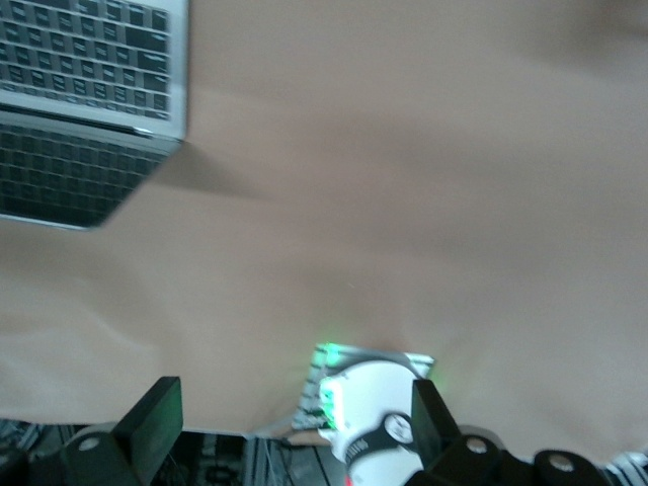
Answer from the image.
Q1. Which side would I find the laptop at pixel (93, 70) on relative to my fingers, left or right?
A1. Left.

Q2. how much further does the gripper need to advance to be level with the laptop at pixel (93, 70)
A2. 23.7 centimetres.

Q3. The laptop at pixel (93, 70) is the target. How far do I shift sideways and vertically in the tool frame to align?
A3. Left 21.2 centimetres and up 20.2 centimetres.

